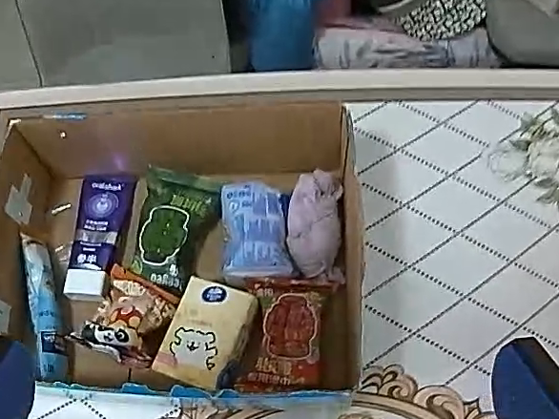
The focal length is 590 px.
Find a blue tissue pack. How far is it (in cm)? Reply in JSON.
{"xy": [255, 228], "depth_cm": 53.0}
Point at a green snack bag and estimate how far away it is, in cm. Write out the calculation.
Location: (174, 232)
Endpoints: (164, 288), (184, 174)
Span in the image = √((184 − 164)² + (288 − 174)²) = 116 px
Physical span ≈ 11.5 cm
Distance from the camera = focal length × physical span / span in the image = 590 × 11.5 / 116 = 58.5 cm
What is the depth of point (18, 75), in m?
1.722
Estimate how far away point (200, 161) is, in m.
0.595
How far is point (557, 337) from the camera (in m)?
0.497
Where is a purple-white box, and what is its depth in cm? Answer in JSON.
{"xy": [99, 235], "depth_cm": 57.2}
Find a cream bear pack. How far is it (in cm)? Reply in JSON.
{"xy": [204, 330], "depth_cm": 48.5}
